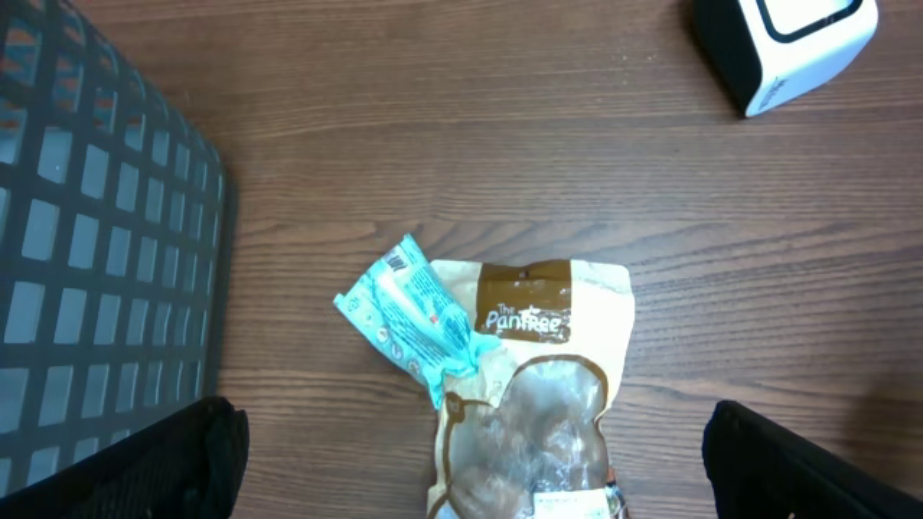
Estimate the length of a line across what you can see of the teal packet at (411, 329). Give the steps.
Physical span ~ 6.5 cm
Opposite edges: (383, 355), (450, 296)
Span in the image = sqrt((450 - 383)**2 + (355 - 296)**2) = 89 px
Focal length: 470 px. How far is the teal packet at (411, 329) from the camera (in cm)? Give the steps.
Depth = focal length * physical span / span in the image = 470 * 6.5 / 89 = 34.3 cm
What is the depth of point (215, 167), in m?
0.356
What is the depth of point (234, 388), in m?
0.374
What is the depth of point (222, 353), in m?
0.379
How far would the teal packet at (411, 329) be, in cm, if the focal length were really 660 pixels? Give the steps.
Depth = focal length * physical span / span in the image = 660 * 6.5 / 89 = 48.2 cm
